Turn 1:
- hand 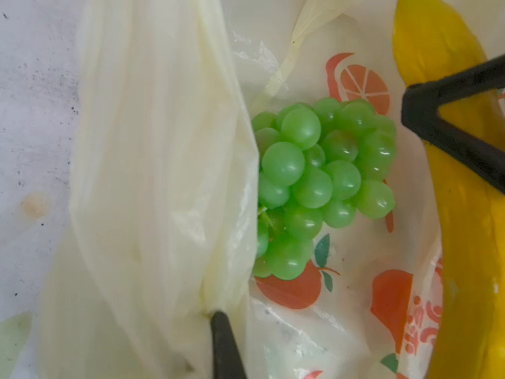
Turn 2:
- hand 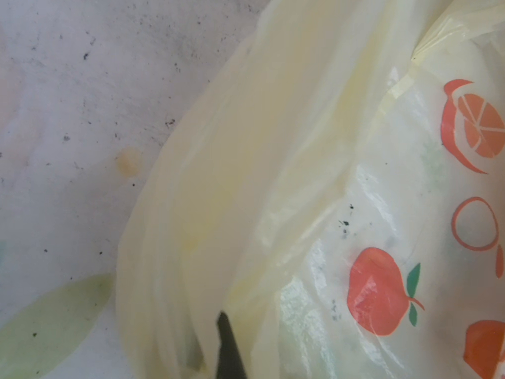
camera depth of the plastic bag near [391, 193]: 0.210 metres
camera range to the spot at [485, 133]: 0.241 metres
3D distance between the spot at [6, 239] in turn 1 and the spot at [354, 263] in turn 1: 0.194 metres
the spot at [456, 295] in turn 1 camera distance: 0.149 metres
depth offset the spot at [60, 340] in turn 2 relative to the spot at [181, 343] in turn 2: 0.048 metres
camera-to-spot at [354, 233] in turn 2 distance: 0.197 metres
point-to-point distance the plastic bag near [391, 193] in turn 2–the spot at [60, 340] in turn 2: 0.183 metres
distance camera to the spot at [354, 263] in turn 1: 0.226 metres
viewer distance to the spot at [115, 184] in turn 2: 0.143 metres
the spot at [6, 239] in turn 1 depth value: 0.147 metres
